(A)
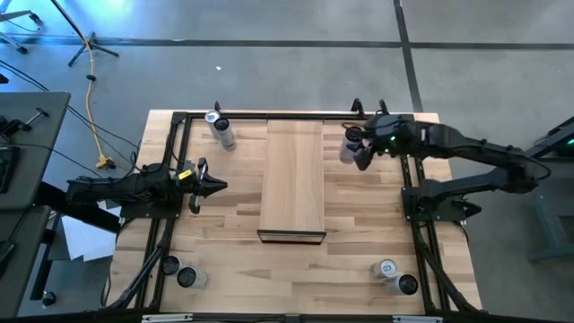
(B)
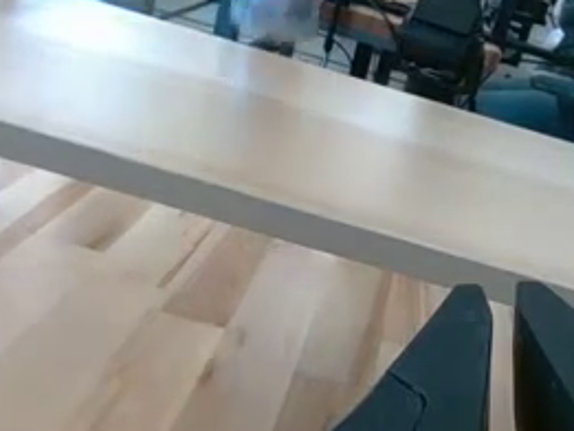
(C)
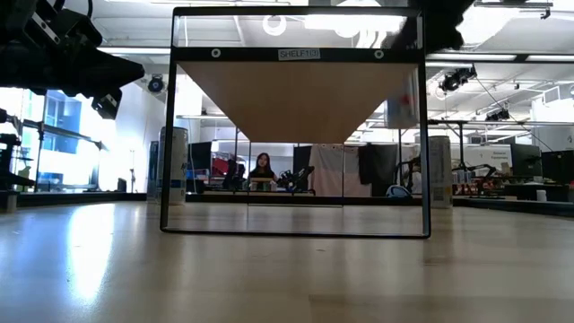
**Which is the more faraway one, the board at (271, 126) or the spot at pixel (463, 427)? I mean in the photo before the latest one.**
the board at (271, 126)

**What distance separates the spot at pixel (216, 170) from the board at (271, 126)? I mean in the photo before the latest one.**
62 mm

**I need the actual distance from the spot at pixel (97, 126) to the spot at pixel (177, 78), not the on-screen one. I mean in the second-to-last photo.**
82 mm

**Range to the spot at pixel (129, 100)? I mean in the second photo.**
286 mm

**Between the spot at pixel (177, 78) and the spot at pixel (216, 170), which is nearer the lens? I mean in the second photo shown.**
the spot at pixel (216, 170)

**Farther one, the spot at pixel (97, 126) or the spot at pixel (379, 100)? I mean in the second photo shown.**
the spot at pixel (379, 100)

